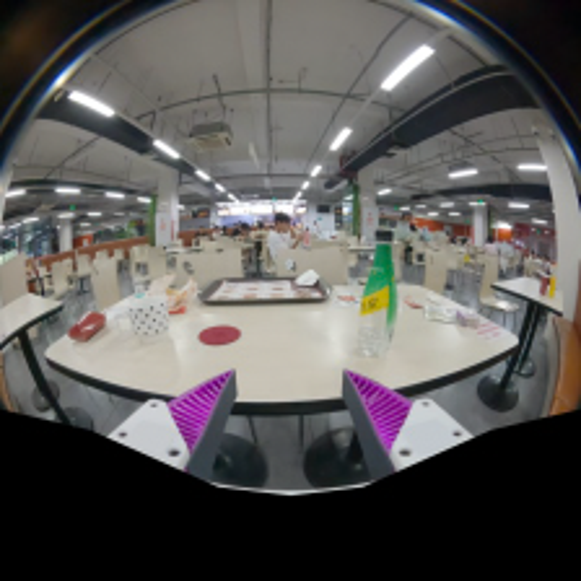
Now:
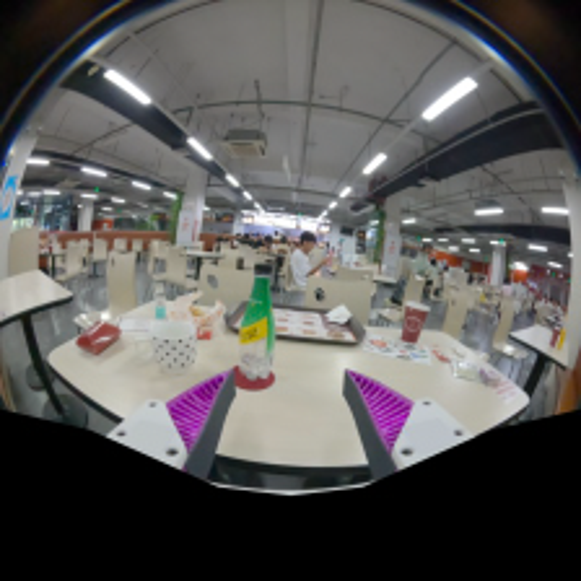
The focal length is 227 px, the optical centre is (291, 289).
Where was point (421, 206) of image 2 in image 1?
[394, 175]
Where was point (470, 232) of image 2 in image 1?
[448, 196]
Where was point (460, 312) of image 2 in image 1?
[440, 270]
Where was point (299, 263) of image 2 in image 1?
[275, 243]
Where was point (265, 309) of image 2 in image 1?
moved
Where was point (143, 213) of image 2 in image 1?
[121, 222]
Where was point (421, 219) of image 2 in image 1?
[396, 188]
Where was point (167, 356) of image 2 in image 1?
[142, 325]
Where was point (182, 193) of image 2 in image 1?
[156, 195]
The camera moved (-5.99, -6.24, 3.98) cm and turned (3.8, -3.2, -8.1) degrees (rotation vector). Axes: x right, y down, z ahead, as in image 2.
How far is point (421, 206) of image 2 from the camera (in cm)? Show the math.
Same point in image 1: (394, 175)
Lens distortion: too large to triangulate
Depth: about 620.7 cm
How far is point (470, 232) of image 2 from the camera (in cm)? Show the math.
Same point in image 1: (448, 196)
Lens distortion: too large to triangulate
Depth: about 570.3 cm
